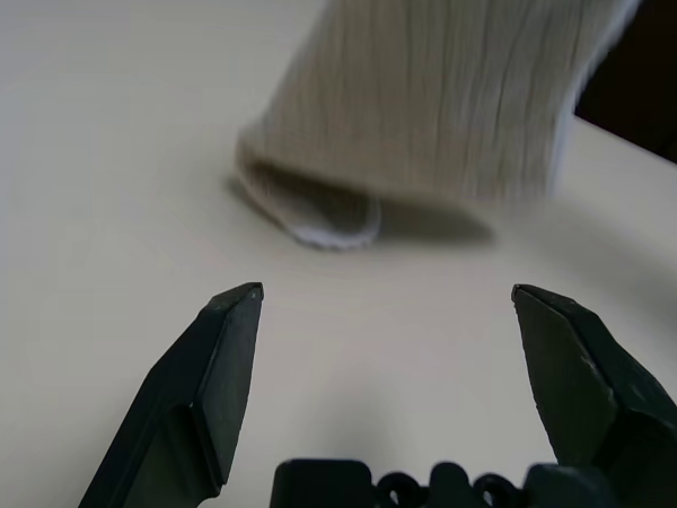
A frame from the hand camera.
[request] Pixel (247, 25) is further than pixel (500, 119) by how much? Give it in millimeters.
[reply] 361
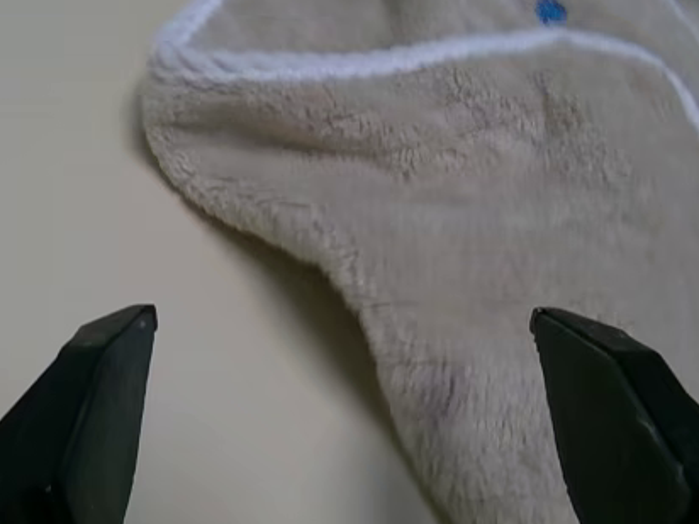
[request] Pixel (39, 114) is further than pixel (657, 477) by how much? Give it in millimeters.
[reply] 135
